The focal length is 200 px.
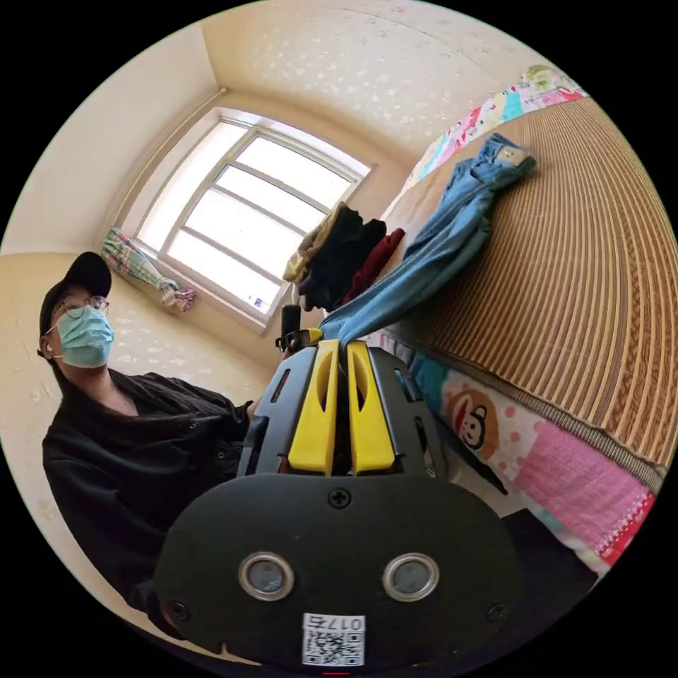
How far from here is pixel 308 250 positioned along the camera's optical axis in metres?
0.594

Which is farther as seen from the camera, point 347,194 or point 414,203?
point 347,194

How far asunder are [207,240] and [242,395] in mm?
1419

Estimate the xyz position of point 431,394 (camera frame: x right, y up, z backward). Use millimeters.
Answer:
(102, -54, -201)

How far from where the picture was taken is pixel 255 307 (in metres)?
1.616

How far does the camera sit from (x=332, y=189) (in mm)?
1491

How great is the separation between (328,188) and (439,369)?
77.13 inches

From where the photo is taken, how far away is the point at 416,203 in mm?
598

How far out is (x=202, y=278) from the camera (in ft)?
4.713

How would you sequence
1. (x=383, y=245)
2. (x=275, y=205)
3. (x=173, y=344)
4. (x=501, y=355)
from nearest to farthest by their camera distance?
(x=501, y=355)
(x=383, y=245)
(x=173, y=344)
(x=275, y=205)

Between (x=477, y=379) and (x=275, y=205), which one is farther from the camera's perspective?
(x=275, y=205)

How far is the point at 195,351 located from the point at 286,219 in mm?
1301

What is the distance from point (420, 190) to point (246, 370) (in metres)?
1.552

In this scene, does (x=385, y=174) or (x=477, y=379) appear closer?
(x=477, y=379)

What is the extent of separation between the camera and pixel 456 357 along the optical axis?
18.4 cm

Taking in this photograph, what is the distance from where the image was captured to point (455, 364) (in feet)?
0.597

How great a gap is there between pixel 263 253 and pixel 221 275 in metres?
0.431

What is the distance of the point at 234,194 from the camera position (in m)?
1.338

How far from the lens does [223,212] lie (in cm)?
138.3

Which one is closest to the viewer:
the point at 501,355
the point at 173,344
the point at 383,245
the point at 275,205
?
the point at 501,355

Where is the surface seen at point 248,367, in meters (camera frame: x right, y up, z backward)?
(-0.718, -0.174, -1.479)

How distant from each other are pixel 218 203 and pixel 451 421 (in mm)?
2190

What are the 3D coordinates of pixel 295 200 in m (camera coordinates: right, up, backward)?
(-0.387, 1.285, -1.465)
